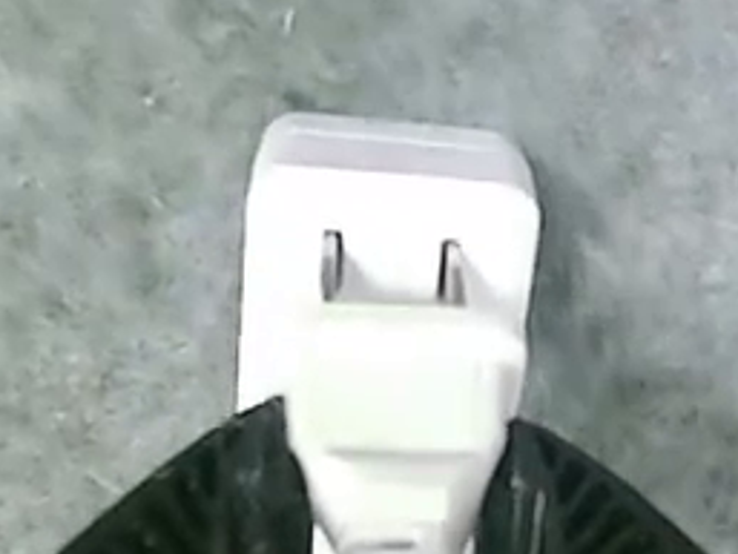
### I'd like the distance from the camera to the surface at x=61, y=110. Roughly is fine.
14 cm

### What's farther from the viewpoint: the surface at x=400, y=308 or the surface at x=541, y=265?
the surface at x=541, y=265

### Pick the nearer of the surface at x=15, y=320 and the surface at x=369, y=99.
the surface at x=369, y=99

### How far does the surface at x=159, y=156 lie from the point of view of this shot? Roughly is fine.
14 cm

### Tell me the distance from the camera to the surface at x=518, y=107. Roughly is fine.
13 cm

